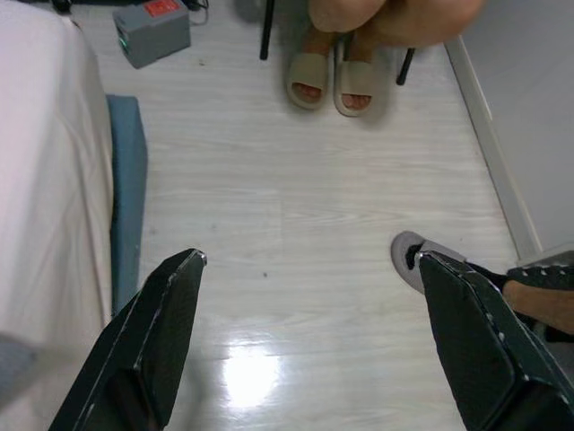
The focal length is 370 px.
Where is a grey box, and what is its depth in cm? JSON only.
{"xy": [152, 29], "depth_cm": 86.8}
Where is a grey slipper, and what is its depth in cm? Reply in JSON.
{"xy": [407, 244], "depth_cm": 85.3}
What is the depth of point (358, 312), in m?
0.798
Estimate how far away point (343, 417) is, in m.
0.706
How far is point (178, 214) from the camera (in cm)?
82.0
